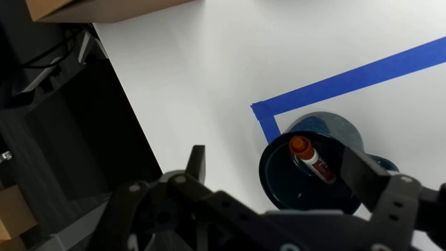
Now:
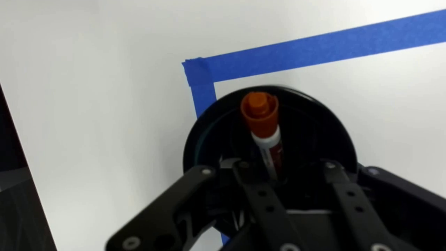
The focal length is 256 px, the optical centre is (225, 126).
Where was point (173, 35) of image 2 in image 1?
[241, 89]
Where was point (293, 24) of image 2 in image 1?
[322, 69]
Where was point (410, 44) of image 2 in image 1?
[415, 69]
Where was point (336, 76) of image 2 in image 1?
[361, 100]
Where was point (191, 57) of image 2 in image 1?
[255, 101]
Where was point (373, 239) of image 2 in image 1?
on the gripper
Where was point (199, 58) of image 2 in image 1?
[260, 101]
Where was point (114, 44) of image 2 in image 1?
[205, 100]
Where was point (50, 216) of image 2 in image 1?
hidden
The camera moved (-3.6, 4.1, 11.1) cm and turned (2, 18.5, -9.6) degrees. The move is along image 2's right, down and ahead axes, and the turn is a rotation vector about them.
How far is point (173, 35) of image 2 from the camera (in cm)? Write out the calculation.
Match in image 1: (241, 89)
Lens distortion: small
With the camera's turn undone = (241, 89) rotated by (-2, -18.5, 9.6) degrees = (163, 93)
Parallax in y = 93 - 35 = 58 px
Pixels from centre = 93 - 126 = -33 px
Depth = (focal length * move down - pixels from centre * move ahead) / parallax = (256 * 4.1 - (-33) * 11.1) / 58 = (1049.6 - (-366.3)) / 58 = 1415.9 / 58 = 24.4 cm
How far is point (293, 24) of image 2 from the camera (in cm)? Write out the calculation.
Match in image 1: (322, 69)
Lens distortion: small
With the camera's turn undone = (322, 69) rotated by (-2, -18.5, 9.6) degrees = (242, 91)
Parallax in y = 91 - 24 = 67 px
Pixels from centre = 91 - 126 = -35 px
Depth = (focal length * move down - pixels from centre * move ahead) / parallax = (256 * 4.1 - (-35) * 11.1) / 67 = (1049.6 - (-388.5)) / 67 = 1438.1 / 67 = 21.5 cm
